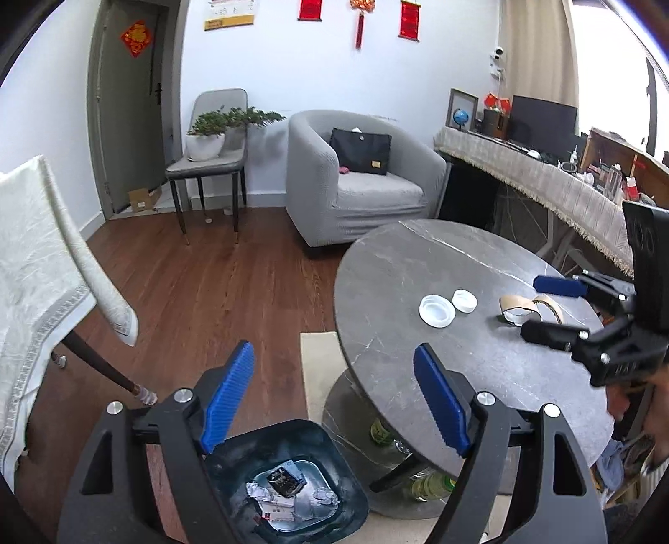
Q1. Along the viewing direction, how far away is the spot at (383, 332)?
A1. 24.1 cm.

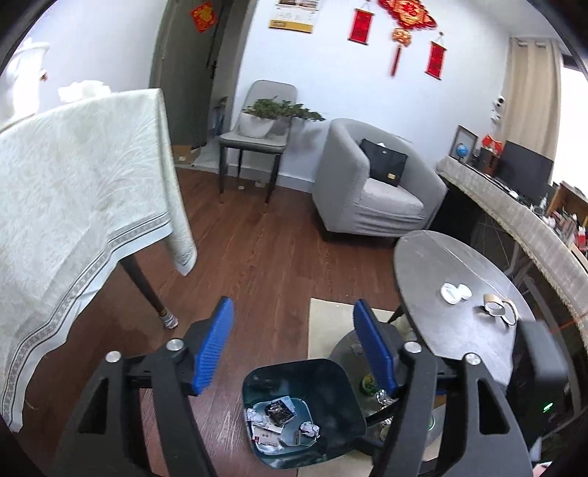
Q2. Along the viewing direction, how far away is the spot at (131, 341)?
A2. 58.3 cm.

